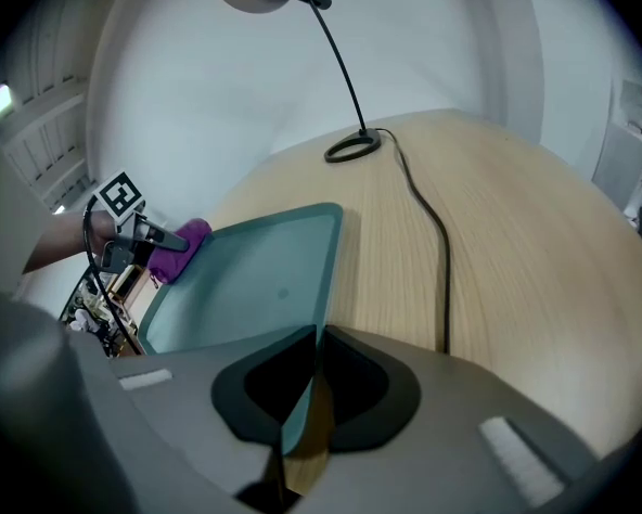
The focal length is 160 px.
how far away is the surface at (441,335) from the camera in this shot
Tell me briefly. 0.079 m.
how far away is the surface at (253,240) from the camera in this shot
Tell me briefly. 0.231 m.
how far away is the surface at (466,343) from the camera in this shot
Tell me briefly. 0.069 m.
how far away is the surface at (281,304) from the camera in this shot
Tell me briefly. 0.147 m.
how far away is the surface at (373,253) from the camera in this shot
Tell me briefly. 0.141 m.
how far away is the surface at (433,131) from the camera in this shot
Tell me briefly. 0.273 m.
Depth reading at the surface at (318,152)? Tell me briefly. Looks like 0.437 m.
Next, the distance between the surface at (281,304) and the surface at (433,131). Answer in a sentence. It's about 0.465 m.
